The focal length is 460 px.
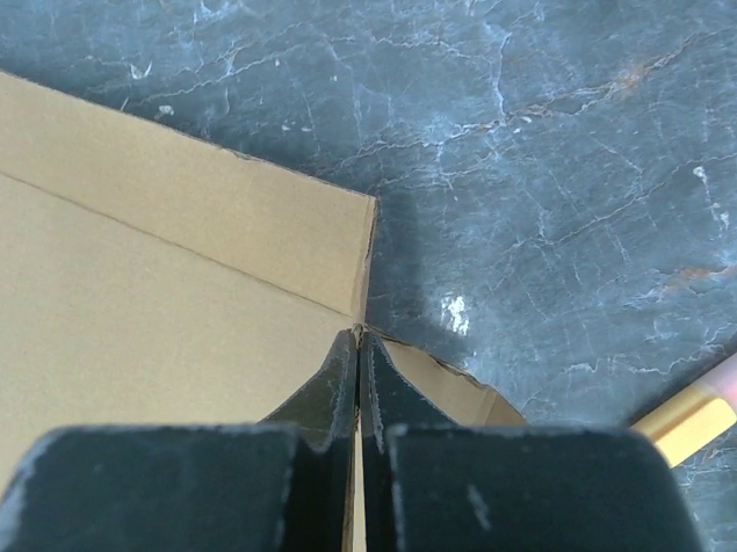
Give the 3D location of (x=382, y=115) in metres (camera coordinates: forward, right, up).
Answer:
(0.225, 0.007, 0.080)

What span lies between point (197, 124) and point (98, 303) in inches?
4.20

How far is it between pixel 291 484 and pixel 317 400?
56mm

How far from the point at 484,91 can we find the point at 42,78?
0.231 metres

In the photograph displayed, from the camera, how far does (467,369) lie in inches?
9.01

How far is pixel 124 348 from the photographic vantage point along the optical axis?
234mm

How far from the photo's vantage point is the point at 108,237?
232mm

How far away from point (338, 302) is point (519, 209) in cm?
9.9

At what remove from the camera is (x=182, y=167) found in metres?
0.224

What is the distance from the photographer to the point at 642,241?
21.9 centimetres

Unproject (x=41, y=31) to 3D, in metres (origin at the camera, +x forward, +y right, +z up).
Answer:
(0.236, -0.172, 0.129)

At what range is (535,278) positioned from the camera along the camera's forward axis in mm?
224

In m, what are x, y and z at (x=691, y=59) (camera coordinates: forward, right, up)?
(0.213, 0.152, 0.102)

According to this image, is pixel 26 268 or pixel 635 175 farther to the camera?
pixel 26 268

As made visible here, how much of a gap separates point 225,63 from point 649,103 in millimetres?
209

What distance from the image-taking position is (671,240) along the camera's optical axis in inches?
8.59

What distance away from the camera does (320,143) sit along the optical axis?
0.749 ft

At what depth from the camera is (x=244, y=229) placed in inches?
8.73

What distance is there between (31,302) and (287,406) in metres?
0.227
